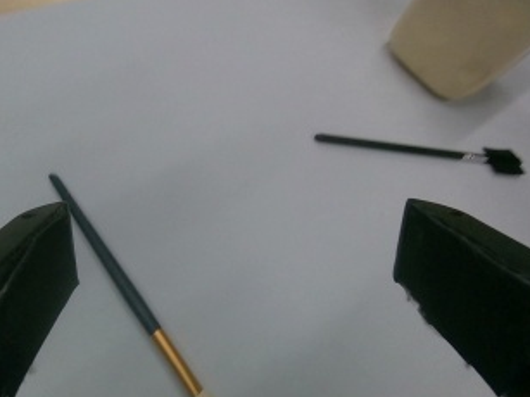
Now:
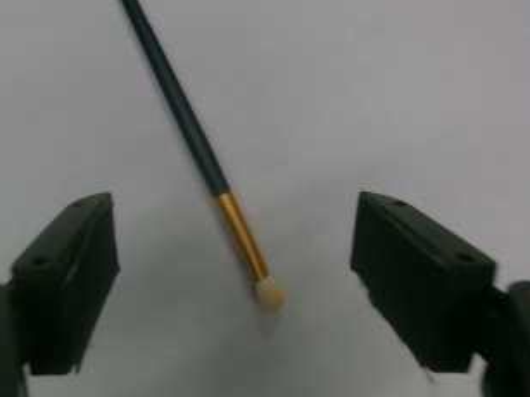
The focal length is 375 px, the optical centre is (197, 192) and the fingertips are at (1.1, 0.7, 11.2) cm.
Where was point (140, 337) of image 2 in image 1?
out of view
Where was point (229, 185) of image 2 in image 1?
[160, 325]
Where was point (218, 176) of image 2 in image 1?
[151, 319]
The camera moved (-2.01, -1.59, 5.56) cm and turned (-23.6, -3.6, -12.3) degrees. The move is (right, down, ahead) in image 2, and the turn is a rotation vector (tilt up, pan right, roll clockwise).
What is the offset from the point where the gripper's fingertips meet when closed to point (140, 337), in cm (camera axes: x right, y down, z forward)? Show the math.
Match in image 1: out of view, so can't triangulate
Estimated depth ≈ 14.4 cm
Right of the camera = (x - centre x) * depth / focal length = (140 - 197) * 14.4 / 375 = -2.2 cm
Down from the camera = (y - centre y) * depth / focal length = (337 - 192) * 14.4 / 375 = 5.6 cm
Offset = (right, down, depth) - fingertips = (-2.2, 5.6, 14.4) - (1.1, 0.7, 11.2) = (-3.3, 4.9, 3.2) cm
Between the fingers? no
